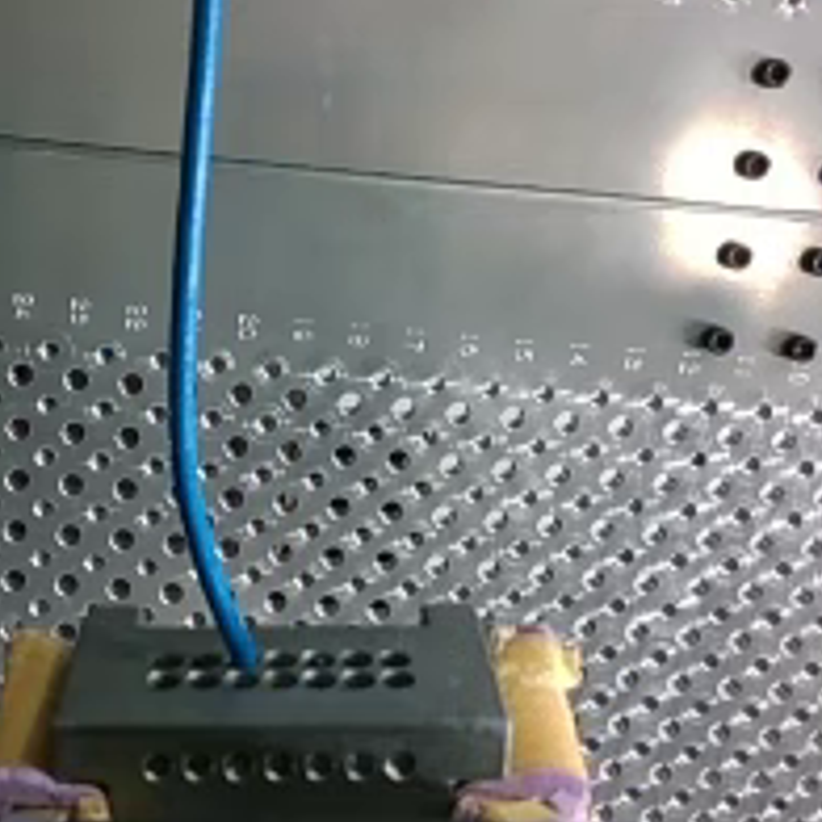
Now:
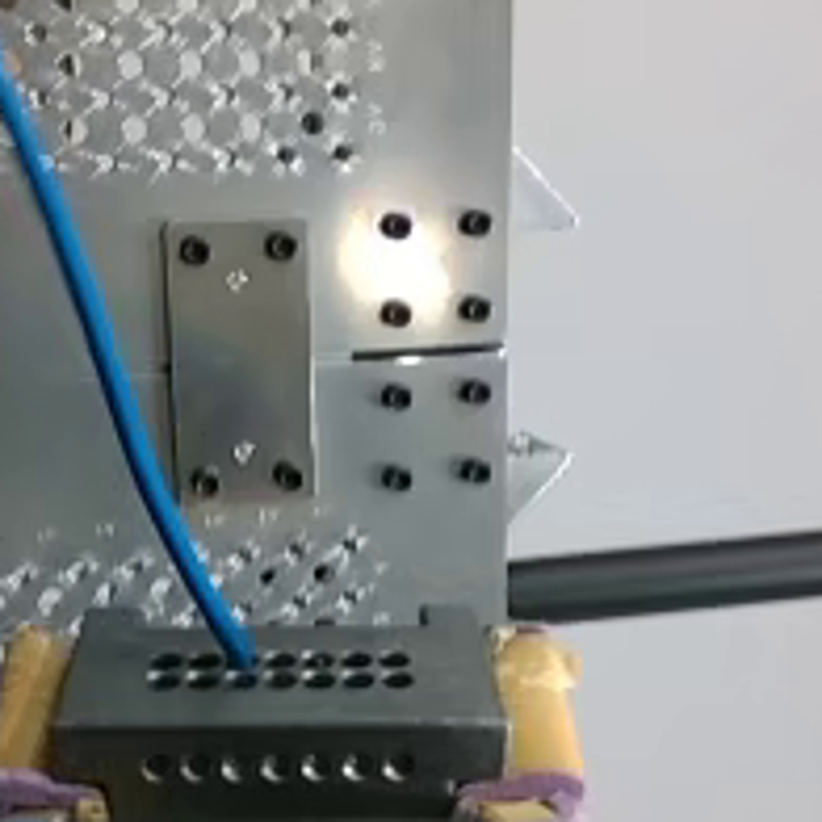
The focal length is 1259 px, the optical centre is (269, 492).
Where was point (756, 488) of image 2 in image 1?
out of view
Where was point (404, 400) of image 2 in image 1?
out of view
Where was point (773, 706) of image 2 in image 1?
out of view
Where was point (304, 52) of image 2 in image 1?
out of view
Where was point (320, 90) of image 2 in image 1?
out of view
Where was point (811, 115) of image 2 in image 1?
out of view
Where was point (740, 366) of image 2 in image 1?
out of view
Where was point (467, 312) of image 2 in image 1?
out of view
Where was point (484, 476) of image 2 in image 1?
out of view
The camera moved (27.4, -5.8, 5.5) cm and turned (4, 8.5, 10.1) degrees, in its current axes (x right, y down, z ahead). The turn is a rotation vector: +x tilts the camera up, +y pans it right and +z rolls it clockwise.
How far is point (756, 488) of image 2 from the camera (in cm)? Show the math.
Match in image 1: out of view, so can't triangulate
Depth ≈ 53.5 cm
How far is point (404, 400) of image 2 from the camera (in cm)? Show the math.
Match in image 1: out of view, so can't triangulate
Depth ≈ 46.3 cm
